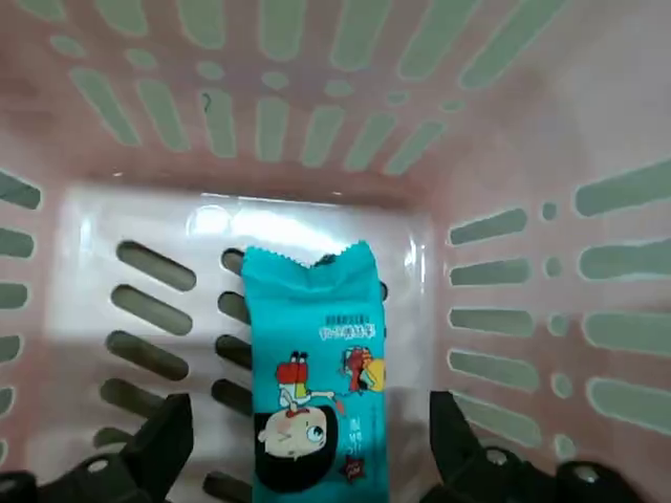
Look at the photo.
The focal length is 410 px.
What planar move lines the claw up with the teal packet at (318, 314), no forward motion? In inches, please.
right: 0.1, up: 1.4

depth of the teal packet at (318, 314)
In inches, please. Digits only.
5.6

